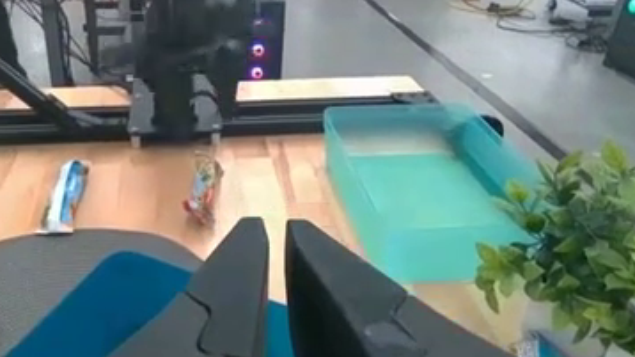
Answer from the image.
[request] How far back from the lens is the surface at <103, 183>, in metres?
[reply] 0.651 metres or so.
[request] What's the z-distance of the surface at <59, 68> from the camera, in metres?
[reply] It's 1.893 metres away.
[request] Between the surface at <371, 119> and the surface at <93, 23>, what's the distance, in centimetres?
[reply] roughly 267.6 centimetres
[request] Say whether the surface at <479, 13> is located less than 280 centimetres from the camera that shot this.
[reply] nope
